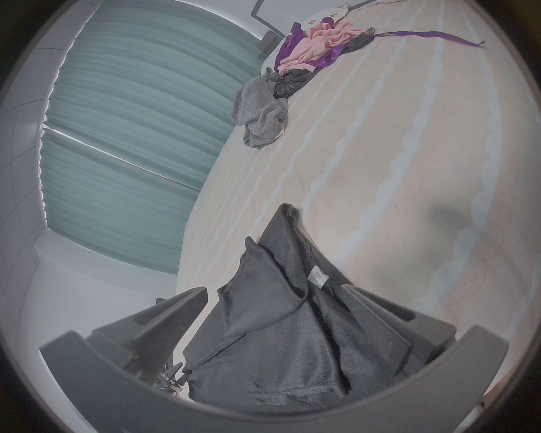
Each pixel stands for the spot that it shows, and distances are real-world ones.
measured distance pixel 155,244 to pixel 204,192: 147.1 centimeters
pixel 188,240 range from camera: 92.9 centimeters
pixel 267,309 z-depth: 14.6 centimeters
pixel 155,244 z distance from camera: 172.8 centimeters
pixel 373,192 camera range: 11.5 centimeters
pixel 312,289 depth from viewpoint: 12.2 centimeters
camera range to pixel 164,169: 128.3 centimeters
